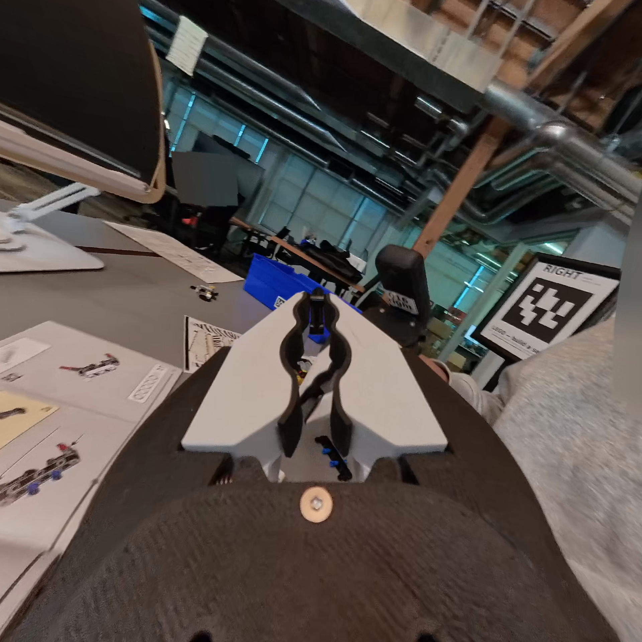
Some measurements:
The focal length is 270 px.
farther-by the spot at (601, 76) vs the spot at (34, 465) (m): 2.23
